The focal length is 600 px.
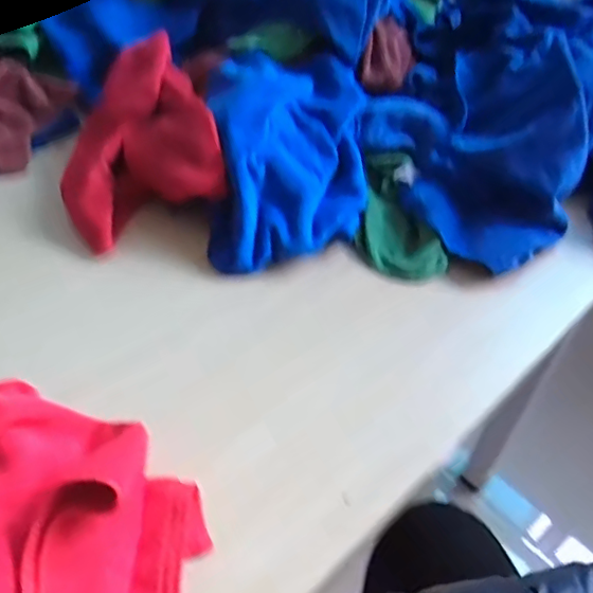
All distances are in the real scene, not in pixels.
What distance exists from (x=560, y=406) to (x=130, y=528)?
4.206 ft

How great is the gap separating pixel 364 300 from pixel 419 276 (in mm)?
61

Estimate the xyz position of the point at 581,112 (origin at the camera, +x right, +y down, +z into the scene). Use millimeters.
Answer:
(300, -193, 632)

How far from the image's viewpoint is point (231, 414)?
0.627m

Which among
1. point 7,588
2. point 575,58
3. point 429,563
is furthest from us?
point 575,58

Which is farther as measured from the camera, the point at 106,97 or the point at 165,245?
the point at 106,97

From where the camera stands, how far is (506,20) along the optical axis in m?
0.777

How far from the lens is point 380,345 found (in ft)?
2.092

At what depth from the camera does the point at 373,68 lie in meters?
0.760

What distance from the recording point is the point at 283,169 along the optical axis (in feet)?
2.045

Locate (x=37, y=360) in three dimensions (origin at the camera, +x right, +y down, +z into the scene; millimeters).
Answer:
(-250, 62, 581)

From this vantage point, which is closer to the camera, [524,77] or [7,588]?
[7,588]

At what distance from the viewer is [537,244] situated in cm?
62.9

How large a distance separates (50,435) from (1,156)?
44.9cm

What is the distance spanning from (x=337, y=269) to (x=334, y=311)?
0.148 ft

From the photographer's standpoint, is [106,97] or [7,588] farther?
[106,97]

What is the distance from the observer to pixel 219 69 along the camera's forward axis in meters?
0.727

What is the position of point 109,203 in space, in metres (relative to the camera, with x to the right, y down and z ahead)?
(-0.192, -0.095, 0.618)

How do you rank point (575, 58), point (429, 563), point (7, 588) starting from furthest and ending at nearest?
point (575, 58), point (429, 563), point (7, 588)

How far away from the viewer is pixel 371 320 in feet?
2.069

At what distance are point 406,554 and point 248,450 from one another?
0.191 m

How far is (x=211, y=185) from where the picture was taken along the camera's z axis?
61.1cm

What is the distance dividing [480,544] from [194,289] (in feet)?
1.258
